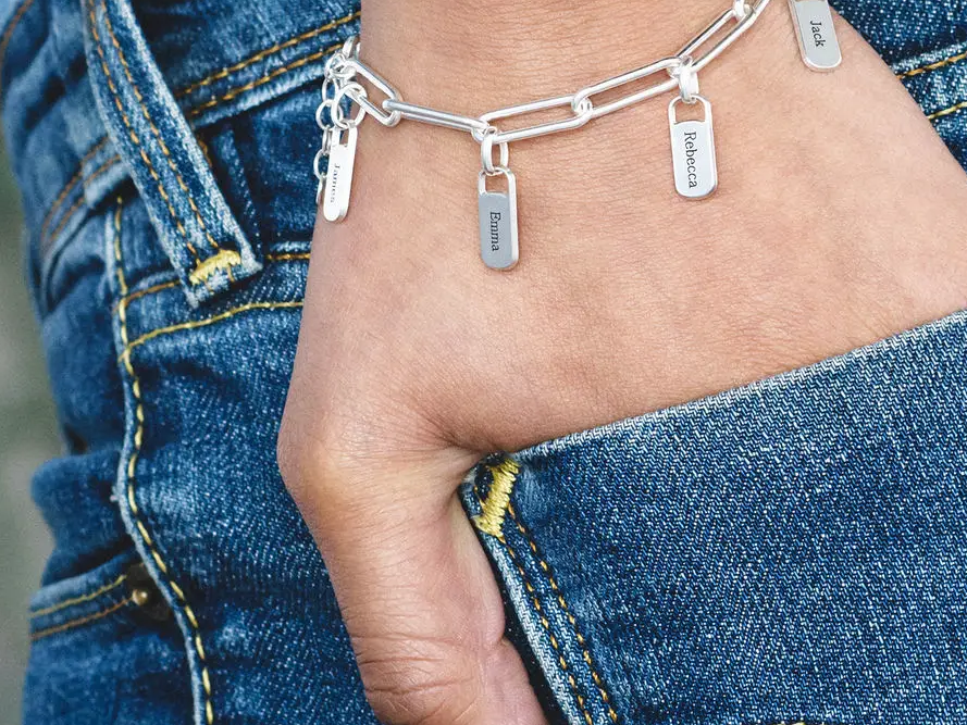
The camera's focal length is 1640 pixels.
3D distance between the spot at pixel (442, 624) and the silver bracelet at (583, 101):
2.7in
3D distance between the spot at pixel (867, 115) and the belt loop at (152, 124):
4.1in
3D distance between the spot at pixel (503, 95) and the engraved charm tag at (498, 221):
0.6in
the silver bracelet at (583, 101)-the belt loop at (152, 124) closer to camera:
The silver bracelet
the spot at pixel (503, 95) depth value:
8.2in
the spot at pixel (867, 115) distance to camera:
8.1in
